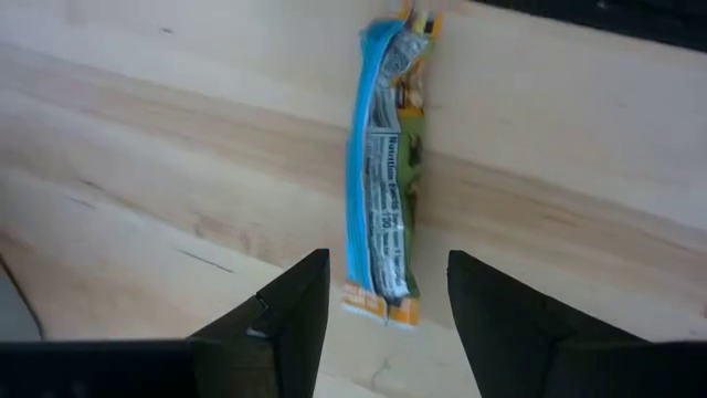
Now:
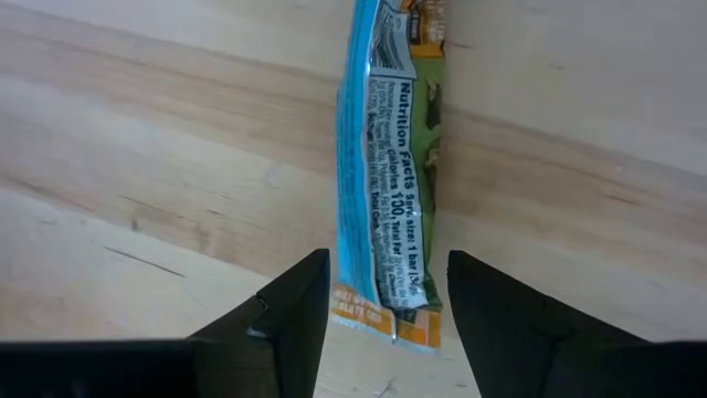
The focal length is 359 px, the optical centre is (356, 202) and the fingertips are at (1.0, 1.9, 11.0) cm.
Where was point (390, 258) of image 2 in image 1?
[382, 259]
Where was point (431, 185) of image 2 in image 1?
[412, 207]
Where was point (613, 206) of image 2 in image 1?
[555, 225]
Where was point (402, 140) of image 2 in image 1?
[391, 176]
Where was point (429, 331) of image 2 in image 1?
[409, 313]
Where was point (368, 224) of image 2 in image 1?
[366, 234]
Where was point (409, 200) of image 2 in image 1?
[395, 217]
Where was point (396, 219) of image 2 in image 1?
[385, 230]
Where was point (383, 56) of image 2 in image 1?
[377, 119]
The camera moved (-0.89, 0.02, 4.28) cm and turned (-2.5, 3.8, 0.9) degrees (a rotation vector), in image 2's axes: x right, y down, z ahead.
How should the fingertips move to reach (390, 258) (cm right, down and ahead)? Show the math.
In image 1: (382, 259)
Lens distortion: small
With the camera's turn undone = (382, 259) rotated by (2.5, -3.8, -0.9) degrees = (359, 243)
Shift in x = 359 - 390 = -31 px
Pixels from centre = 359 - 356 = 3 px
Depth = (focal length * move right - pixels from centre * move ahead) / shift = (359 * (-0.89) - 3 * 4.28) / (-31) = (-319.51 - 12.84) / (-31) = -332.35 / (-31) = 10.7 cm
Right of the camera = (x - centre x) * depth / focal length = (390 - 356) * 10.7 / 359 = 1.0 cm
Down from the camera = (y - centre y) * depth / focal length = (258 - 202) * 10.7 / 359 = 1.7 cm
From the fingertips = (right, down, depth) - fingertips = (1.0, 1.7, 10.7) - (1.0, 1.9, 11.0) = (0.0, -0.2, -0.3) cm
If I closed now, would that point be between the fingertips? yes
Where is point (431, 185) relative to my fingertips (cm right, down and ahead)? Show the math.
In image 1: (412, 207)
Lens distortion: small
With the camera's turn undone = (412, 207) rotated by (2.5, -3.8, -0.9) degrees = (388, 191)
Shift in x = 388 - 431 = -43 px
Pixels from centre = 388 - 356 = 32 px
Depth = (focal length * move right - pixels from centre * move ahead) / shift = (359 * (-0.89) - 32 * 4.28) / (-43) = (-319.51 - 136.96) / (-43) = -456.47 / (-43) = 10.6 cm
Right of the camera = (x - centre x) * depth / focal length = (431 - 356) * 10.6 / 359 = 2.2 cm
Down from the camera = (y - centre y) * depth / focal length = (185 - 202) * 10.6 / 359 = -0.5 cm
From the fingertips = (right, down, depth) - fingertips = (2.2, -0.5, 10.6) - (1.0, 1.9, 11.0) = (1.2, -2.4, -0.4) cm
If I closed now, would that point be between the fingertips? no
